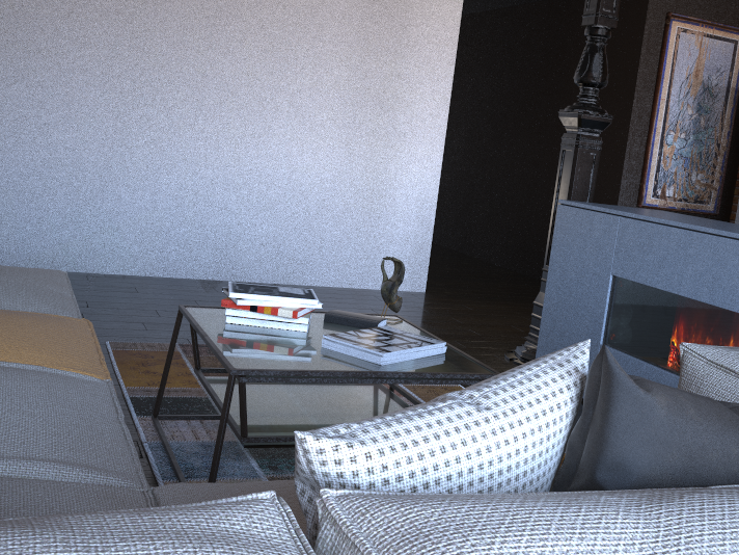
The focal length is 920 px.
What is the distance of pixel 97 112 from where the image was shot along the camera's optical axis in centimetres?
548

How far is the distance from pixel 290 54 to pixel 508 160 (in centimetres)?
323

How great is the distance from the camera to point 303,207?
19.8ft

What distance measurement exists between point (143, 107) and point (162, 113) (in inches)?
4.5

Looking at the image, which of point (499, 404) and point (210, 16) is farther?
point (210, 16)

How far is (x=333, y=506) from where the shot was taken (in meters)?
0.89

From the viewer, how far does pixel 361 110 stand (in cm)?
604

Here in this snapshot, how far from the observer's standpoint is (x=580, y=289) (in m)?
4.02

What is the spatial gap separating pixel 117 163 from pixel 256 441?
360 centimetres

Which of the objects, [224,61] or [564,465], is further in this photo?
[224,61]

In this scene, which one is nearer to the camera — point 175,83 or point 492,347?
point 492,347

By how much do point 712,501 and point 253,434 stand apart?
1623mm

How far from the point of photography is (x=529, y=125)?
8.15 m

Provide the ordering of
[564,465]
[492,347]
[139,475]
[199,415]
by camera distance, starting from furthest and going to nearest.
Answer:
[492,347] → [199,415] → [139,475] → [564,465]

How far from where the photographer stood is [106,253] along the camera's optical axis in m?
5.64

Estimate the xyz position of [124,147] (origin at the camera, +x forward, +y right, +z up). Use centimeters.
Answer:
(556, -146, 78)

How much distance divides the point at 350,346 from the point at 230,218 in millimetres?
3455

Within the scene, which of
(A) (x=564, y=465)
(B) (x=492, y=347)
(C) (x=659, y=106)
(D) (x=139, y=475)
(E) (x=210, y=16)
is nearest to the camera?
(A) (x=564, y=465)

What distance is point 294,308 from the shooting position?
277 centimetres

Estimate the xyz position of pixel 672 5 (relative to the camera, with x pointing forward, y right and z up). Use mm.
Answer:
(6740, 2265, 2033)

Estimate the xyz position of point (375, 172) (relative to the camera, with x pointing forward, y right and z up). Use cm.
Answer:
(615, 4, 71)

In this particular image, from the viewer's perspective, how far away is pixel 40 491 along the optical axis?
147 centimetres

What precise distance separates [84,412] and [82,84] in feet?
12.9
